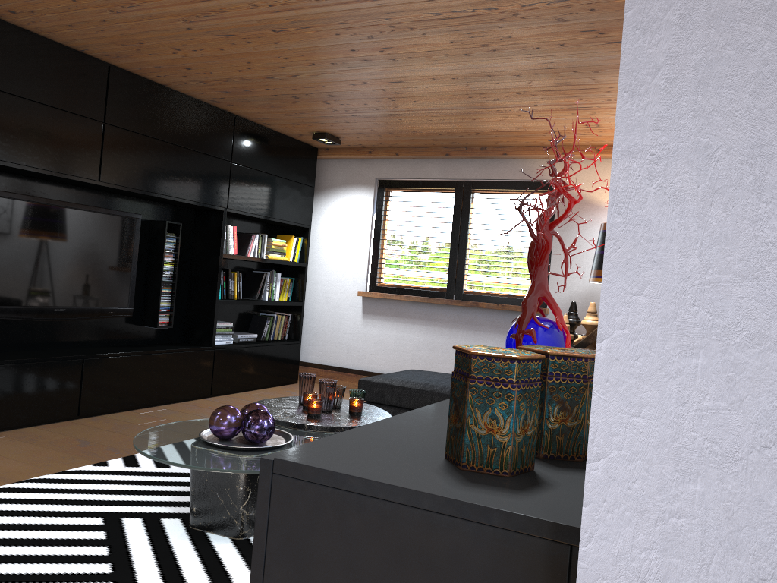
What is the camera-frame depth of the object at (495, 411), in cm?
78.3
